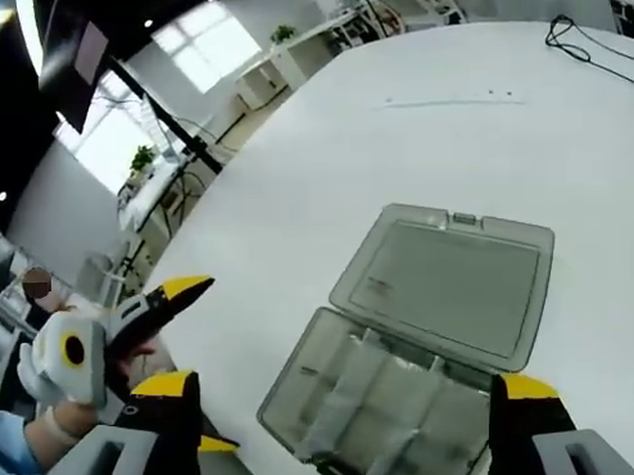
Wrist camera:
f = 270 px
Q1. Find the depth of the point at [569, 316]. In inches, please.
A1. around 5.2 inches

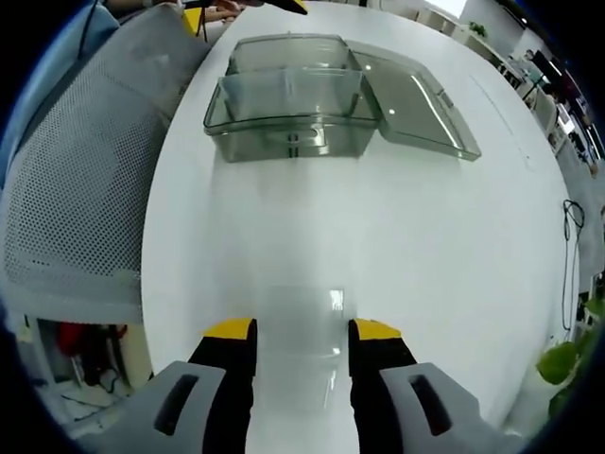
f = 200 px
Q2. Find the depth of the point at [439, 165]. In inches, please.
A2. around 6.0 inches

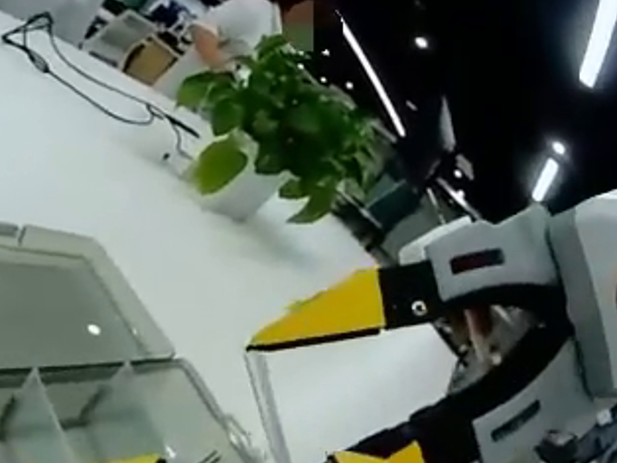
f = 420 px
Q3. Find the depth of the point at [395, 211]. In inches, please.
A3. around 84.4 inches

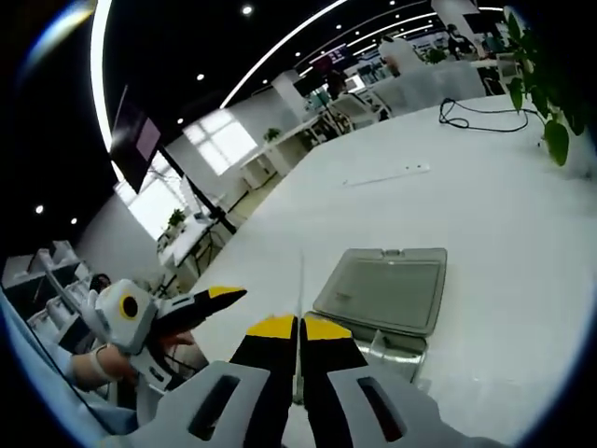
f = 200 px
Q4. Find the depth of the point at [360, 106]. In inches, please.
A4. around 62.7 inches

